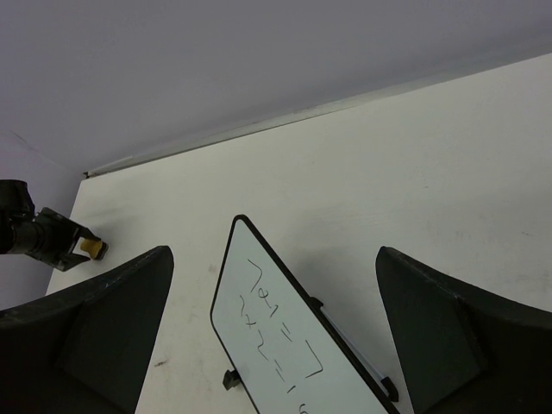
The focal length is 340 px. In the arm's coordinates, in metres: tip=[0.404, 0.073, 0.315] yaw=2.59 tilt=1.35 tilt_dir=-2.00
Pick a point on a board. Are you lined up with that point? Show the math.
Board: pixel (296, 366)
Where the gripper would land, going straight down: (403, 324)
Gap right in the image ≈ -0.089 m
Gap up in the image ≈ -0.045 m
Image right, in the arm's axes = (cos(yaw), sin(yaw)) = (cos(2.59), sin(2.59)) = (-0.852, 0.524)
Image up, in the arm's axes = (-sin(yaw), cos(yaw)) = (-0.524, -0.852)
Move = gap right × image right + gap up × image up = -0.089 × (-0.852, 0.524) + (-0.045) × (-0.524, -0.852) = (0.099, -0.008) m
Target = tip + move = (0.404, 0.073) + (0.099, -0.008) = (0.503, 0.065) m
Length of the move = √(0.099² + (-0.008)²) = 0.099 m
Lined up (within 0.02 m)? 0.099 ≥ 0.02, so no
